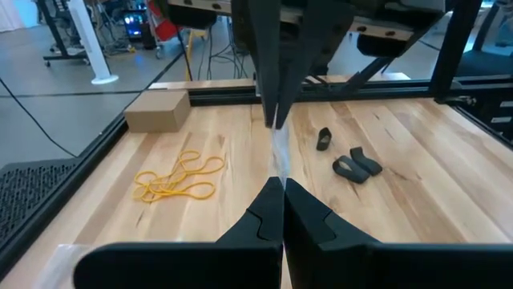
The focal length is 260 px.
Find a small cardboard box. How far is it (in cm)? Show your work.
Location: (156, 108)
Endpoints: (124, 111), (190, 111)
Size in pixels = 190 - 124 = 66 px
True size ≈ 13.6 cm
Depth = focal length × true size / size in pixels = 260 × 13.6 / 66 = 53.6 cm
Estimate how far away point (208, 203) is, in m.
0.371
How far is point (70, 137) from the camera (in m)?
2.069
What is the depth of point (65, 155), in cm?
184.9
